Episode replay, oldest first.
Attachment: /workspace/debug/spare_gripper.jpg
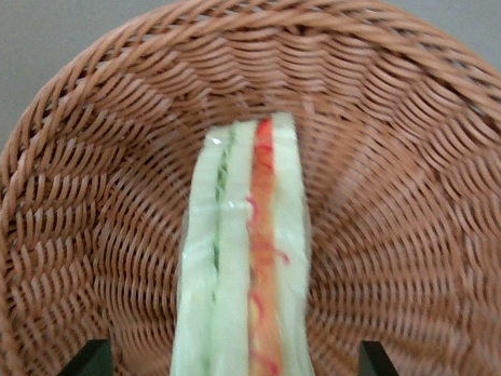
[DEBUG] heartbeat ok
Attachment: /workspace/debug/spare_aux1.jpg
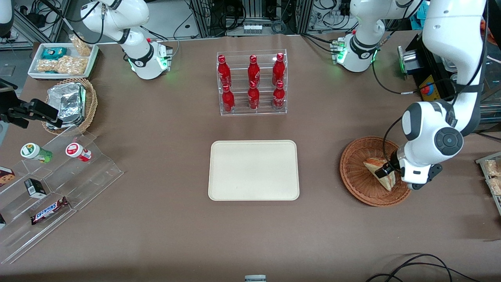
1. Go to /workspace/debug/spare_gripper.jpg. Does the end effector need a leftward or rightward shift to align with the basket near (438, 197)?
Right.
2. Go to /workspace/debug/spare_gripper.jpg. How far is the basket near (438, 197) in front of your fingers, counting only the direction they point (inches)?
Approx. 2.8 inches.
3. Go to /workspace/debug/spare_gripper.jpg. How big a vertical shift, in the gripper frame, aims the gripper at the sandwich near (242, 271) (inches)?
Up by 1.2 inches.
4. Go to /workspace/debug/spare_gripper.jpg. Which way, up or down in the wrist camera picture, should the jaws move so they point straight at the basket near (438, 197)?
Up.
